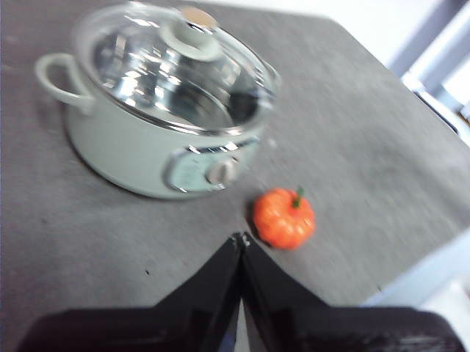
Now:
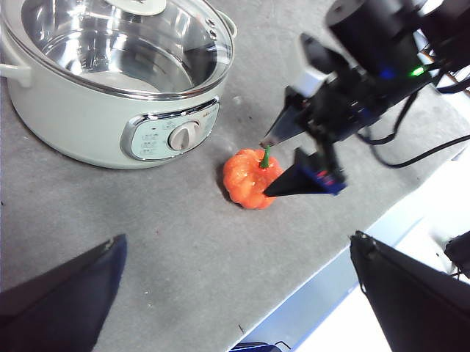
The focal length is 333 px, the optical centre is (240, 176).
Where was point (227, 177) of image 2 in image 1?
[258, 215]
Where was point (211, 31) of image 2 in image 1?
[257, 78]
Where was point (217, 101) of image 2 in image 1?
[256, 141]
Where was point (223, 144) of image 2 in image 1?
[255, 182]
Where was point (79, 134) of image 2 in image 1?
[125, 161]
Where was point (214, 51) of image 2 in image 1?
[258, 96]
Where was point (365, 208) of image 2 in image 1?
[397, 263]
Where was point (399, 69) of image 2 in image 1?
moved
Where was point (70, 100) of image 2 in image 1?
[123, 129]
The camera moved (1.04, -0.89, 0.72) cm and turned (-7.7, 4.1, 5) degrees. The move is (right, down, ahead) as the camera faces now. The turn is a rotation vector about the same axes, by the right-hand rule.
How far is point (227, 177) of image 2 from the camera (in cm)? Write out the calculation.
Match in image 1: (258, 215)
Lens distortion: small
Corrected for the turn = (258, 215) rotated by (7.7, -4.1, -5) degrees = (235, 169)
Parallax in x = 235 - 227 = 8 px, too small to triangulate
Depth by eye ≈ 43.7 cm
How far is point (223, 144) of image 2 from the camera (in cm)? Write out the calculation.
Match in image 1: (255, 182)
Lens distortion: small
Corrected for the turn = (255, 182) rotated by (7.7, -4.1, -5) degrees = (230, 137)
Parallax in x = 230 - 223 = 7 px, too small to triangulate
Depth by eye ≈ 50.6 cm
